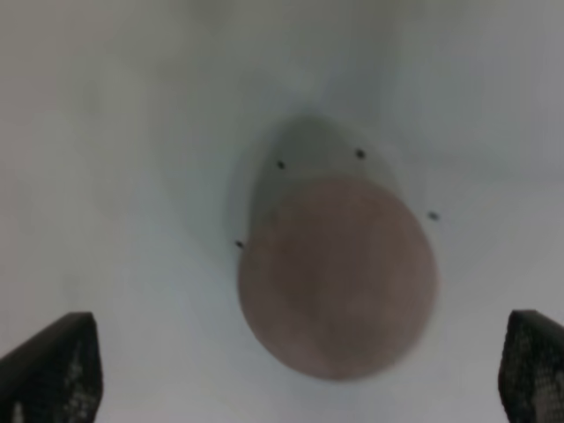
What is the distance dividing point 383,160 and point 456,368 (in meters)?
0.091

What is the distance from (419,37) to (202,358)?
15.3 centimetres

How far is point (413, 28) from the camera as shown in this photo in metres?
0.200

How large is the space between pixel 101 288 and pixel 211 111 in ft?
0.279

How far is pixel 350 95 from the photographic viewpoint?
20.5cm

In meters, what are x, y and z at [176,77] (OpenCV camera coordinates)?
(-0.041, -0.052, 0.206)

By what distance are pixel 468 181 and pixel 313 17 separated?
3.38 inches

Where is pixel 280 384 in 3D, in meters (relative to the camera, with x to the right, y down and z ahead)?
(-0.001, 0.072, 0.225)

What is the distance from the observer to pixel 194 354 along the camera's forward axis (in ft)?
0.735

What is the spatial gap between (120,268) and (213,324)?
1.75 inches

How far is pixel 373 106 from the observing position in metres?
0.205

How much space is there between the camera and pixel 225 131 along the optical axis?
0.208 metres

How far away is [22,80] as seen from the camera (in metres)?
0.208

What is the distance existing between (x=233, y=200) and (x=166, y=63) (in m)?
0.058

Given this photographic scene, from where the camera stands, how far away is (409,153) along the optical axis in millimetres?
207

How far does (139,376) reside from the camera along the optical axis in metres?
0.227

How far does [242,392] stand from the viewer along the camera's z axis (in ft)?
0.743

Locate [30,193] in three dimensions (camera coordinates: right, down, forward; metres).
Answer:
(-0.100, -0.007, 0.215)
